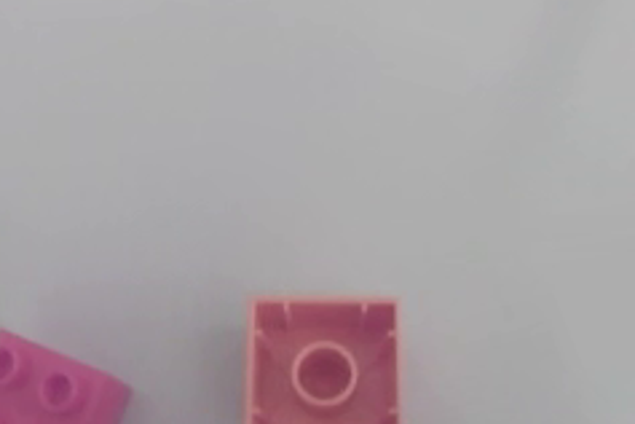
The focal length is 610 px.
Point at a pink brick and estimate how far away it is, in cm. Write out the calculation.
Position in the image: (322, 339)
Opposite edges: (247, 375), (397, 375)
Apparent span = 397 - 247 = 150 px
Real span ~ 3.1 cm
Depth = focal length * real span / apparent span = 610 * 3.1 / 150 = 12.6 cm
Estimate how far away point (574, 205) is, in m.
0.160
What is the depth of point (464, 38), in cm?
17.5
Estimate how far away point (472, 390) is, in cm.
14.4
